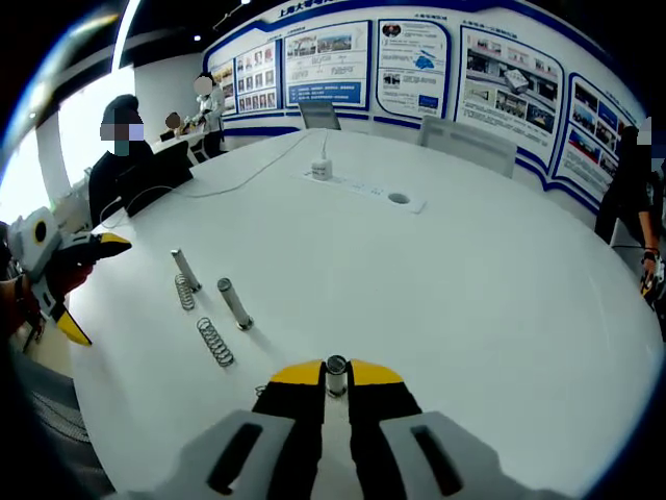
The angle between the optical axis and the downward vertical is 50 deg.
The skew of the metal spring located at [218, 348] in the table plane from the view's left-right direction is 44 deg.
